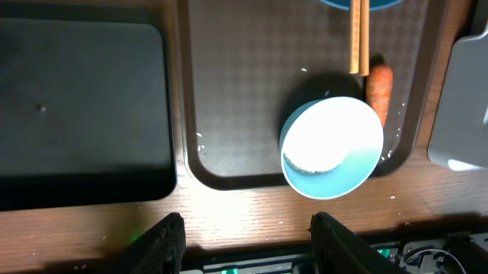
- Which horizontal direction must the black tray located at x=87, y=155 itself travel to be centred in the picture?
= right
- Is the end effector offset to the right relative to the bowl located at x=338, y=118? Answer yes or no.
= no
